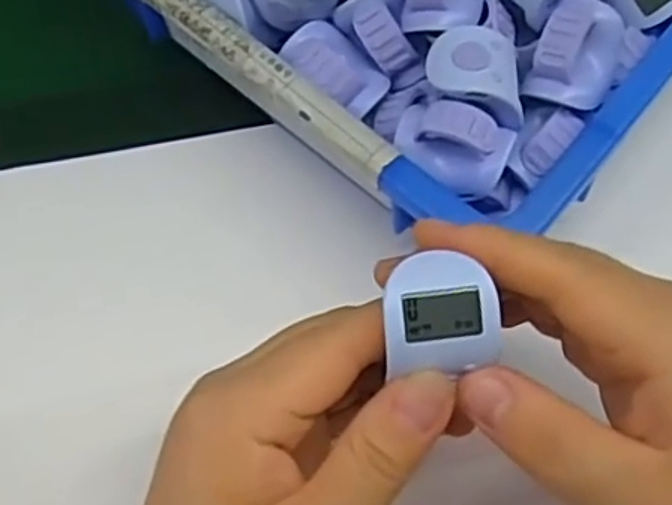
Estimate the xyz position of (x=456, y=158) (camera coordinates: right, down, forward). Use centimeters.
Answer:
(4.3, -3.4, 29.5)

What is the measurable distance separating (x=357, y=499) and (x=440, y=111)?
138 mm

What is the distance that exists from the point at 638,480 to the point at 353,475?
0.234 ft

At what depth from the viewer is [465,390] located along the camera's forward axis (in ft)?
0.73

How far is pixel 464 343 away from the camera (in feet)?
0.72

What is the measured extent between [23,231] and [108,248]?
0.04m

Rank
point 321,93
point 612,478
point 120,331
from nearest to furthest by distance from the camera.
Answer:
point 612,478 < point 321,93 < point 120,331

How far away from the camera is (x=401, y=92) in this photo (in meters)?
0.32

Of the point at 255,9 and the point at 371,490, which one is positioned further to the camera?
the point at 255,9

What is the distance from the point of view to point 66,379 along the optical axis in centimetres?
36.4

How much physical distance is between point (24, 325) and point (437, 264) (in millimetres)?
211

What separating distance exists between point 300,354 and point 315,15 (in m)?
0.15

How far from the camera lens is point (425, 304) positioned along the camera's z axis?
220 mm

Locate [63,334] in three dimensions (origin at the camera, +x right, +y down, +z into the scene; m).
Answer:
(-0.116, 0.035, 0.371)

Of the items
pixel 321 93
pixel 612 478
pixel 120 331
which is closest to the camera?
pixel 612 478

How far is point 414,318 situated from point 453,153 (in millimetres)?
94

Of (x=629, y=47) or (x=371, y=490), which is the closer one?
(x=371, y=490)

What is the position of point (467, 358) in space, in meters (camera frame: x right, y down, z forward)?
(0.035, 0.028, 0.223)

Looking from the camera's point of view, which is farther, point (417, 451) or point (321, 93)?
point (321, 93)

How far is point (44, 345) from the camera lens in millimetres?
364

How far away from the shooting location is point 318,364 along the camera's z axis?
0.22 m

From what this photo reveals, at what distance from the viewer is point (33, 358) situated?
0.36 metres

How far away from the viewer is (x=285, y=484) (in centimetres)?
22.4
